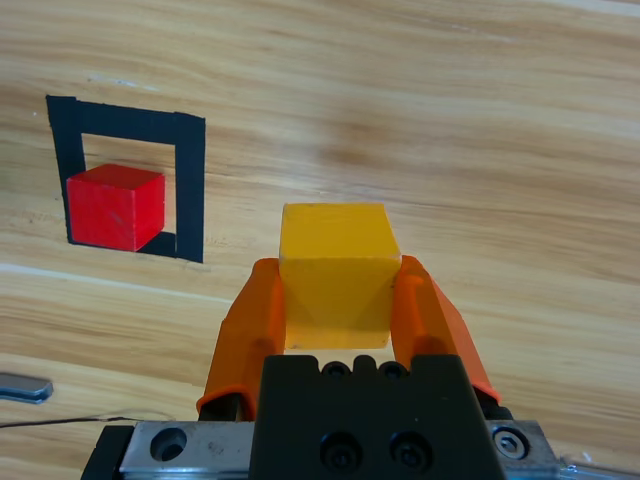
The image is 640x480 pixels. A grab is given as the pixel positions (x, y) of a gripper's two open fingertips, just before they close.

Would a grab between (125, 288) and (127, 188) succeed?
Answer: No

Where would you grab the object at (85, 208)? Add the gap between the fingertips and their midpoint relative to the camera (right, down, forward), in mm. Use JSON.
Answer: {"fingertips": [[127, 137], [129, 256]], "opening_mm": 83, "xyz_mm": [-126, -31, 257]}

